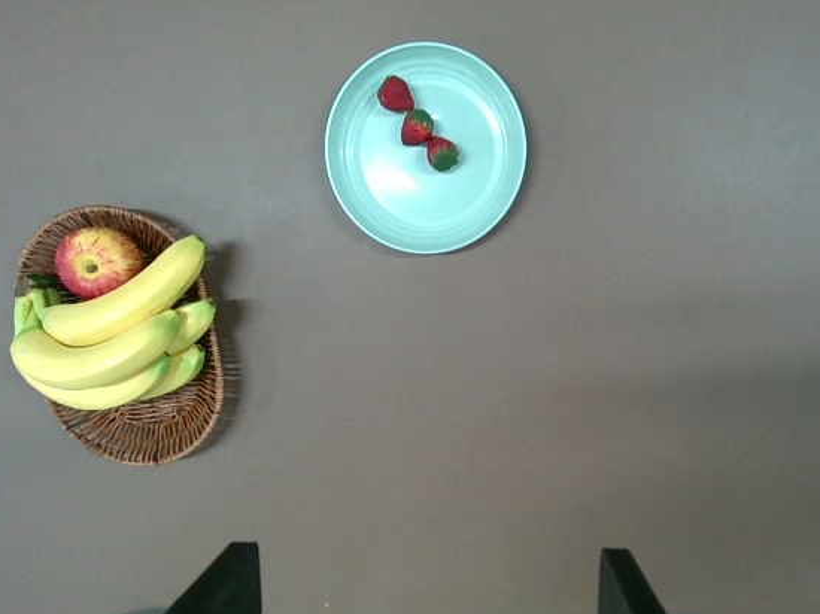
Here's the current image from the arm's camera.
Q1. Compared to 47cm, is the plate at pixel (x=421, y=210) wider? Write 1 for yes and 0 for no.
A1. 0

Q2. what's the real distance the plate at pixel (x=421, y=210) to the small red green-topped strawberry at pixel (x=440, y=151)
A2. 6.6cm

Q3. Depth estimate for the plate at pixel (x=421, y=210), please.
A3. 59.7cm

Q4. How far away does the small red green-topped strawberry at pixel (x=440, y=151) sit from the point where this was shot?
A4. 55.5cm

